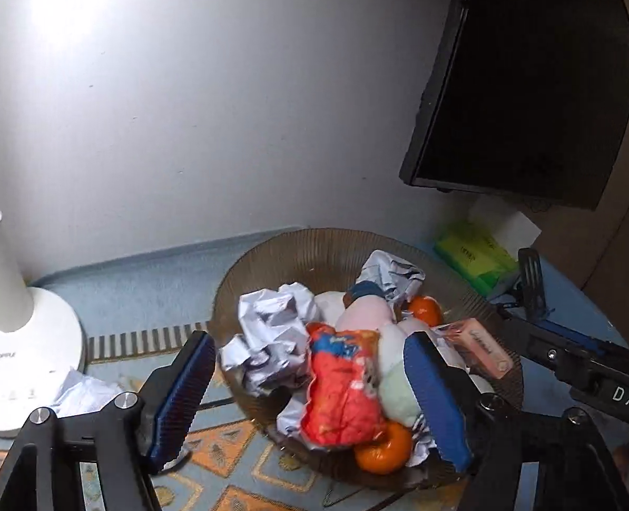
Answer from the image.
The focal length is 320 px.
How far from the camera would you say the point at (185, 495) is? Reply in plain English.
Close to 16.2cm.
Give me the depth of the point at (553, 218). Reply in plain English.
Around 74.8cm.
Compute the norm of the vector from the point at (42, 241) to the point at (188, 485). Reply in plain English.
26.1cm or so.
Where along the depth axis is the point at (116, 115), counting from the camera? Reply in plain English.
21.7cm.
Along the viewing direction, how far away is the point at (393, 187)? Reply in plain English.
It's about 42.3cm away.
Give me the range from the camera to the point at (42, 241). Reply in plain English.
Depth: 23.7cm.
